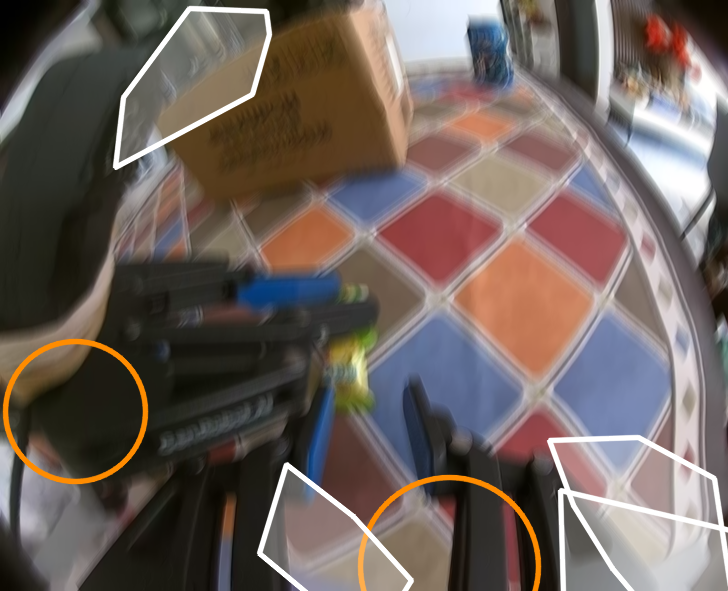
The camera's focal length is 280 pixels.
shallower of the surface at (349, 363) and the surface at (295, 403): The surface at (295, 403)
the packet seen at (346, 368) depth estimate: 13.9 centimetres
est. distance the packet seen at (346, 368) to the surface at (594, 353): 13.4 centimetres
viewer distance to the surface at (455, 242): 17.2 centimetres
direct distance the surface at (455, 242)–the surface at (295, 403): 14.0 centimetres
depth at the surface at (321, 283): 15.2 centimetres
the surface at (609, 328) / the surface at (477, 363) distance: 8.4 centimetres
